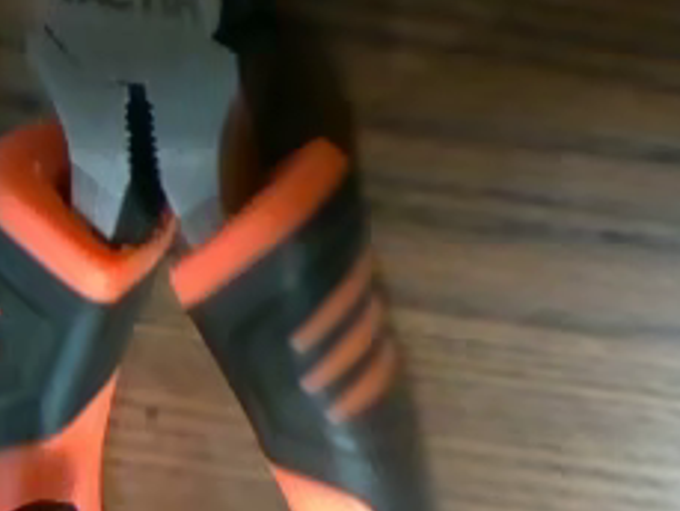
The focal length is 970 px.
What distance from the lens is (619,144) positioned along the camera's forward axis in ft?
0.298

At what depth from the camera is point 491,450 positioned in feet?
0.365

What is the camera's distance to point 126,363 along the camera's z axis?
0.119m

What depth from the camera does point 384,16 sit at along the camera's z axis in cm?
9.1

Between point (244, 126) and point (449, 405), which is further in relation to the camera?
point (449, 405)

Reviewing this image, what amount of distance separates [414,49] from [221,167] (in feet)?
0.069

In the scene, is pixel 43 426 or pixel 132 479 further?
pixel 132 479

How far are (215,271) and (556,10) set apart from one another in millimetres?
39

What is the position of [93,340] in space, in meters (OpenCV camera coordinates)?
(-0.023, 0.008, 0.100)

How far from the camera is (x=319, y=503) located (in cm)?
9.9

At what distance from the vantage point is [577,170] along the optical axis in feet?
0.305

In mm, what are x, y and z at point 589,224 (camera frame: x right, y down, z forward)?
(25, -3, 95)

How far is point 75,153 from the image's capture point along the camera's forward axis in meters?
0.091

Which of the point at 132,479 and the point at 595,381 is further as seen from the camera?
the point at 132,479

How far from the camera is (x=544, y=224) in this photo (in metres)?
0.097

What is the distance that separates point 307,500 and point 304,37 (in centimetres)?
4.5

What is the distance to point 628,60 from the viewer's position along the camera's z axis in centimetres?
8.7

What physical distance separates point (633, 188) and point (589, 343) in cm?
1.9

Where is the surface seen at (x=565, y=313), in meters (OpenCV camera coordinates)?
(0.024, 0.006, 0.101)

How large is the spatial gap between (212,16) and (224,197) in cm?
1.6

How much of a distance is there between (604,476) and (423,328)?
2.8 centimetres
